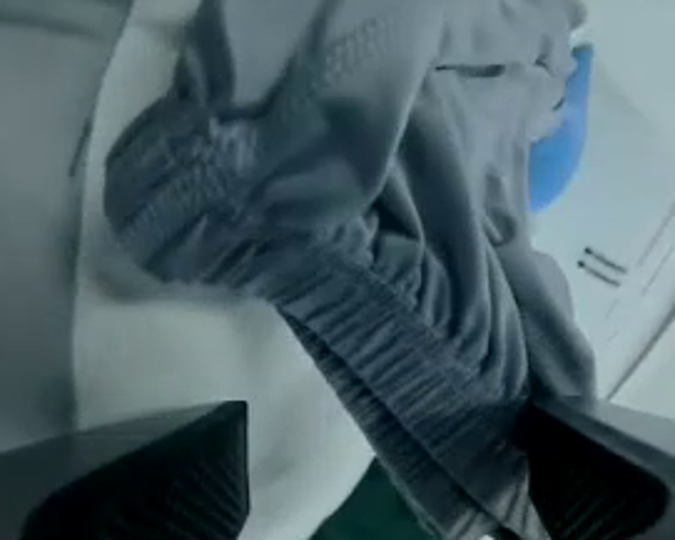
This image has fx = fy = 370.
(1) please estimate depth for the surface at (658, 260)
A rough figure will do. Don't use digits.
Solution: Seventy centimetres.
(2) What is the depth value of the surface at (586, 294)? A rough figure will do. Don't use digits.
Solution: Eighty-one centimetres.
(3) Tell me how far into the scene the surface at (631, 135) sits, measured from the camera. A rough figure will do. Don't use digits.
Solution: Sixty-six centimetres.
